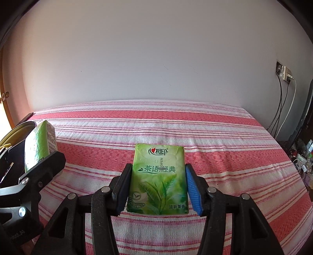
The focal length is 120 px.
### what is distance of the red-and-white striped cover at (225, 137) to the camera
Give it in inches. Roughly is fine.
about 10 in

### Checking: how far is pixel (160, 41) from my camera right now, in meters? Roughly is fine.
about 0.31 m

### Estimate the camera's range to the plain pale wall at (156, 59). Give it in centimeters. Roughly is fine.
about 35 cm

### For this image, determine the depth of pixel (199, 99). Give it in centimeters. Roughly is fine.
about 44 cm

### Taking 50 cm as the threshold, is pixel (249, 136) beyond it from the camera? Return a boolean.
false

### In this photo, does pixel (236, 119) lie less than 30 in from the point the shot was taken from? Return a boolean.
true

